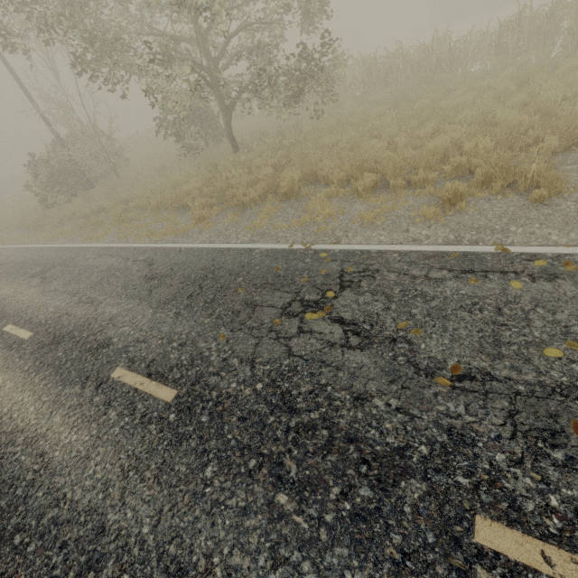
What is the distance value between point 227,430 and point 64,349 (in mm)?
4369

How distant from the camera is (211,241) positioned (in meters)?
7.82

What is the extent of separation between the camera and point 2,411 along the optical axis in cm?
489

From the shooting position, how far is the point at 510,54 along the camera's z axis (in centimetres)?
1106

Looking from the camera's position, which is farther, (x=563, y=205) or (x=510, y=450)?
(x=563, y=205)

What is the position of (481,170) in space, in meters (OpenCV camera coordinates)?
(3.84, -2.36, 5.75)

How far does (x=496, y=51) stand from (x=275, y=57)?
352 inches

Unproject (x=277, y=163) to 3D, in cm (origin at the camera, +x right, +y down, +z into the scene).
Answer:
(-42, -464, 1063)

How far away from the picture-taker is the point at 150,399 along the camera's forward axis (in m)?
4.05

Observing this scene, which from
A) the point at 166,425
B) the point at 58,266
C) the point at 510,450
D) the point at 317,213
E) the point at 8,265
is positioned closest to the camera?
the point at 510,450

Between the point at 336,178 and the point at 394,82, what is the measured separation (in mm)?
9968

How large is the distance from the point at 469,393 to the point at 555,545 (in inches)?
44.9

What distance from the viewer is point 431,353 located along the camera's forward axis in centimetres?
330

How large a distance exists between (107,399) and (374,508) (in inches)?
154

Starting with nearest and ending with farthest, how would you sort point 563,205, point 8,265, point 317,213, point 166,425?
point 166,425, point 563,205, point 317,213, point 8,265

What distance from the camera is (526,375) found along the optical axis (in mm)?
2828

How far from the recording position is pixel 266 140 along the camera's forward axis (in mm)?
13211

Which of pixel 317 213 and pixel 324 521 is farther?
pixel 317 213

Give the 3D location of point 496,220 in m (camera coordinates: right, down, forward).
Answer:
(3.59, -1.18, 5.01)

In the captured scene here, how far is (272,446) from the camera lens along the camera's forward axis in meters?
3.06

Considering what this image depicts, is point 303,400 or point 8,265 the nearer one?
point 303,400

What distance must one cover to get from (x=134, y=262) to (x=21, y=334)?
2931 mm
